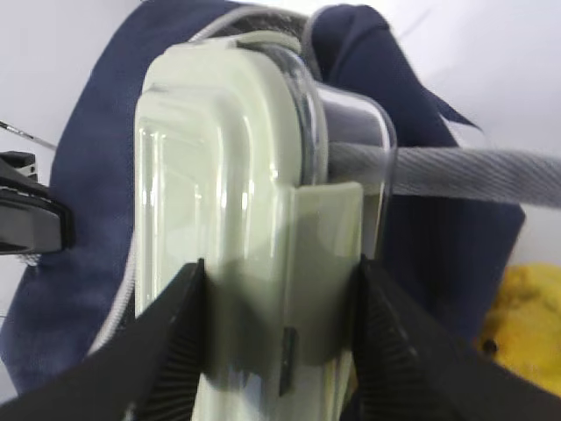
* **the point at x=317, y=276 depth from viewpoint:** 9.4 centimeters
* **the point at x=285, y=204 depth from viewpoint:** 8.8 centimeters
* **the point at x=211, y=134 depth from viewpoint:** 10.1 centimeters
